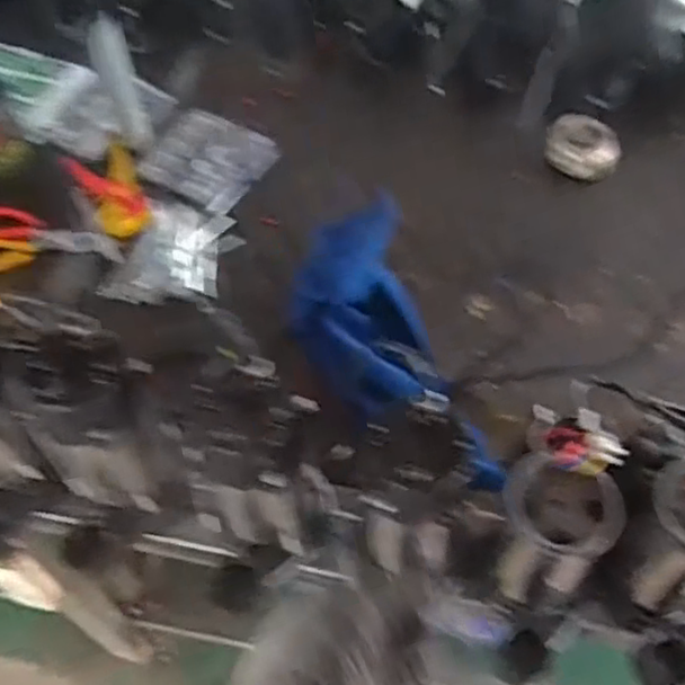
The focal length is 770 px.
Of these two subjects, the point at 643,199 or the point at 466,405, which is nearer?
the point at 466,405

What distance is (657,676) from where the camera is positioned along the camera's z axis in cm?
72.5

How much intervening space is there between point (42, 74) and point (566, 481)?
1.05m

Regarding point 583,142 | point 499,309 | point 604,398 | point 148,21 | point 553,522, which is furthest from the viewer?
point 148,21

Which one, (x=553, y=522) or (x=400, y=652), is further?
(x=553, y=522)

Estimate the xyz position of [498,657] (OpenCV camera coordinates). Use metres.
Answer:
(0.152, 0.306, 0.733)

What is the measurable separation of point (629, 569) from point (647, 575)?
19mm

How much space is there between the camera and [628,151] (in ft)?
3.77

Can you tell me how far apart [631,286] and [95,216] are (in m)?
0.74

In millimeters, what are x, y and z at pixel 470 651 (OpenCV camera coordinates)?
(127, 308, 754)

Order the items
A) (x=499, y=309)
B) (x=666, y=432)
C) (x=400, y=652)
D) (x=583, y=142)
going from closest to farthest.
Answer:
(x=400, y=652), (x=666, y=432), (x=499, y=309), (x=583, y=142)

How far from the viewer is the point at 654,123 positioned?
48.51 inches

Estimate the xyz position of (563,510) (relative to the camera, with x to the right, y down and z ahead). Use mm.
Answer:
(191, 146, 650)

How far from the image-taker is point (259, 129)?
1171 mm

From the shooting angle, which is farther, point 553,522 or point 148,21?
point 148,21

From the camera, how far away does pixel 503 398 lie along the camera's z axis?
35.40 inches

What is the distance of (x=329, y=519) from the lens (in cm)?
81.8

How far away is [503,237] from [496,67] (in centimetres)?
40.4

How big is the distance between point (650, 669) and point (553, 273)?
560 millimetres

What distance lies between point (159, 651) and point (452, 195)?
1.06m

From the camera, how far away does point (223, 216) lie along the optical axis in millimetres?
1096

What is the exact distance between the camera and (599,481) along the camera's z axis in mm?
646

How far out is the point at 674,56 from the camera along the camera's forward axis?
120.1 cm
